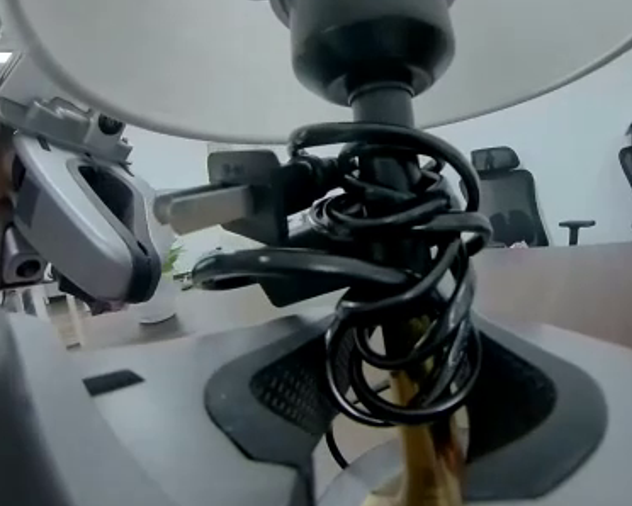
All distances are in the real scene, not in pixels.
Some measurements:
The estimated distance from the spot at (x=620, y=89) to the spot at (x=496, y=184) is 99.9 cm.
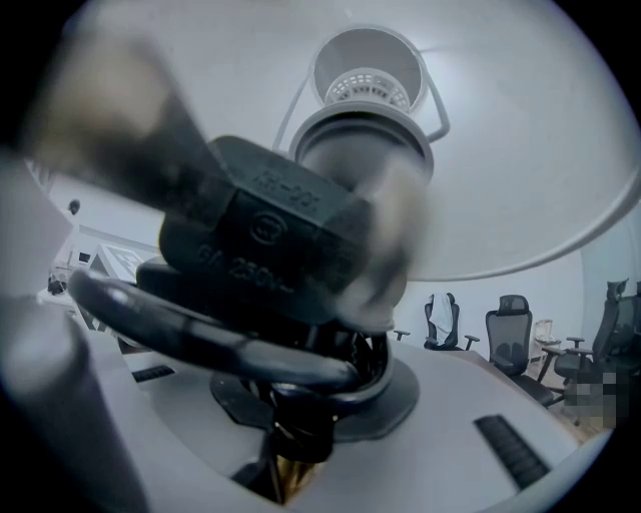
The estimated distance from the spot at (x=438, y=332) to the spot at (x=439, y=338) is 8.0 cm.
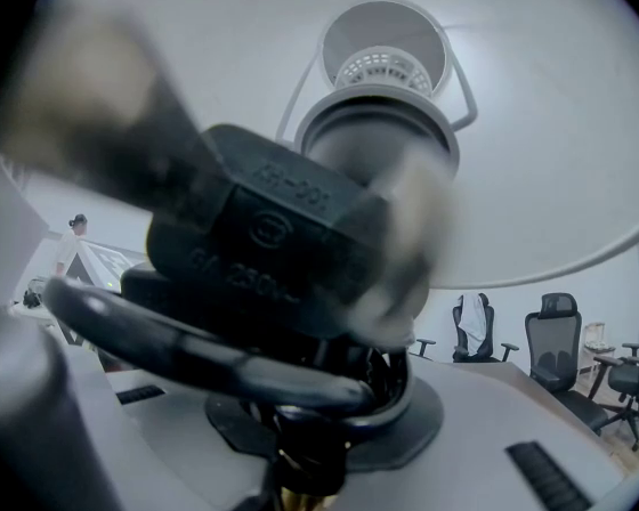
The estimated distance from the spot at (x=439, y=321) to the spot at (x=444, y=350) is 35.5 cm.
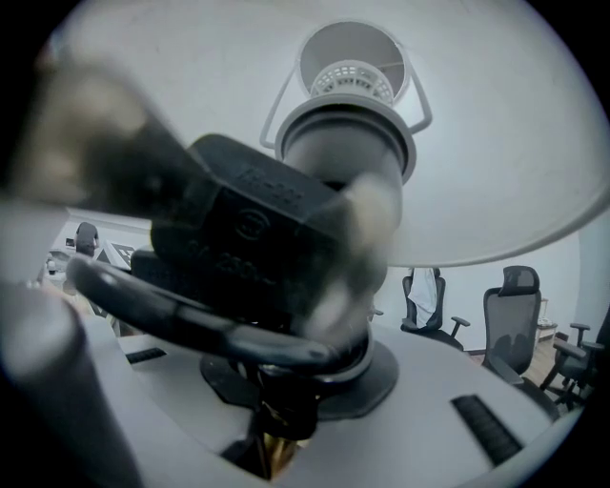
The estimated distance from the spot at (x=395, y=302) to the spot at (x=437, y=274) is 57.0 cm.
